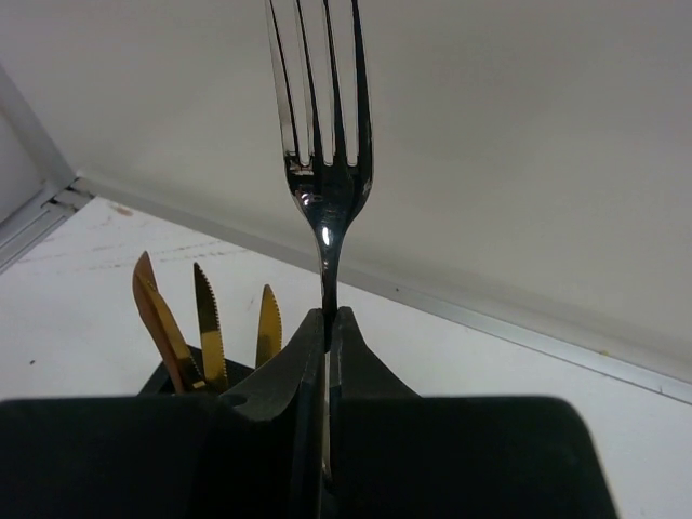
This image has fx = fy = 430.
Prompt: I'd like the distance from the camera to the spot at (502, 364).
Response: It's roughly 41.0 centimeters from the lens.

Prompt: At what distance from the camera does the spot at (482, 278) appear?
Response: Depth: 43.5 centimeters.

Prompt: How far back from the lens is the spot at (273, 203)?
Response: Around 49.1 centimeters.

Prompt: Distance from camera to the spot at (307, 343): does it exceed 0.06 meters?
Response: Yes

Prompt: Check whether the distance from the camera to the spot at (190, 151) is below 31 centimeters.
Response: No

